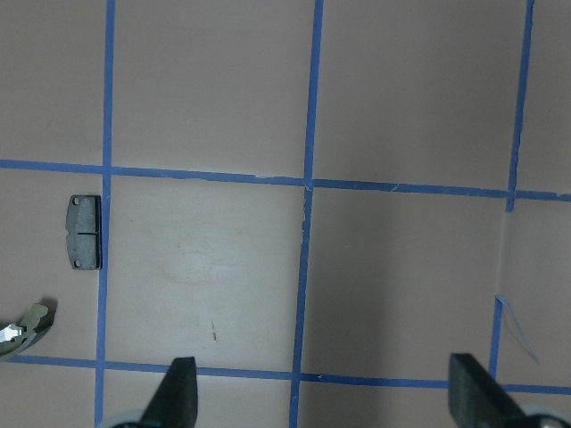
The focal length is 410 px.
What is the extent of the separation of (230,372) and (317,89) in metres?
0.356

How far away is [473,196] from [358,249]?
0.150m

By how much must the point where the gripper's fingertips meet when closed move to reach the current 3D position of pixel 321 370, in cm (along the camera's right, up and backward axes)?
(2.9, -13.3, -34.8)

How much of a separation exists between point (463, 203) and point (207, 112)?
32.1 centimetres

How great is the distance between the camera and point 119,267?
497 millimetres

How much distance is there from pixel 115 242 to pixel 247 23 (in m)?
0.301

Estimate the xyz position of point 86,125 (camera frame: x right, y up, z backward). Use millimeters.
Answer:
(-236, 106, -485)

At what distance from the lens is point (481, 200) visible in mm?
493

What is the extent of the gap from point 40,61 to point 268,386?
1.550 ft

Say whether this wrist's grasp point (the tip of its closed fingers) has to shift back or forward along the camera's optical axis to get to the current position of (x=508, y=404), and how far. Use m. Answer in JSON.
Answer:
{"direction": "back", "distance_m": 0.049}

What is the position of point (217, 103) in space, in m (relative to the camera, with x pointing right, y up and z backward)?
(-0.082, 0.131, -0.483)

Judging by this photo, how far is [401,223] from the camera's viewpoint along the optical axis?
495 millimetres

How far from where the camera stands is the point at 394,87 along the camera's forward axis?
48.3 centimetres

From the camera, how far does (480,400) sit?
12.0 centimetres

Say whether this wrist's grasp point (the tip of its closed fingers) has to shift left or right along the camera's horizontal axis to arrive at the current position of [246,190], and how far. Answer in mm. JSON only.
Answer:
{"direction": "left", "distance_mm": 61}

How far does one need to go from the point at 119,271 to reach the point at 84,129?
17.3cm

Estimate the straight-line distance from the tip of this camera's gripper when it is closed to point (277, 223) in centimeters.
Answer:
33.8

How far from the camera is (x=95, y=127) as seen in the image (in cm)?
48.5

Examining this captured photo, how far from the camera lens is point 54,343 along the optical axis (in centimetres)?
50.4

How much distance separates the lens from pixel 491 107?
19.08 inches

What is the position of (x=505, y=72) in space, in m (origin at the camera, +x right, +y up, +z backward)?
(0.254, 0.167, -0.481)

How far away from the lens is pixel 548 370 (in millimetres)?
509
